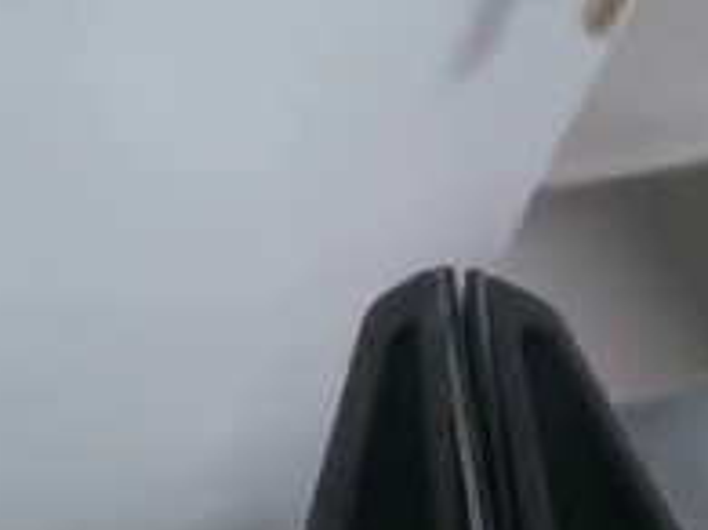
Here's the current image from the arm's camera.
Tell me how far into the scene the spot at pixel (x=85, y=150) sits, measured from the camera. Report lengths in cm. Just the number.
37.1

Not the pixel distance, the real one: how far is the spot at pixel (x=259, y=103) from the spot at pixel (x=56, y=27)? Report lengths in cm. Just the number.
7.7

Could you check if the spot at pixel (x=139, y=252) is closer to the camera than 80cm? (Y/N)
Y

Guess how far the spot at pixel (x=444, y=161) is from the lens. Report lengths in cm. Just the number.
45.1

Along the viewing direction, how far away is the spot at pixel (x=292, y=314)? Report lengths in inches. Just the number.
20.0

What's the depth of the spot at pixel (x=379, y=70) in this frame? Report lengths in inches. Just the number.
15.4

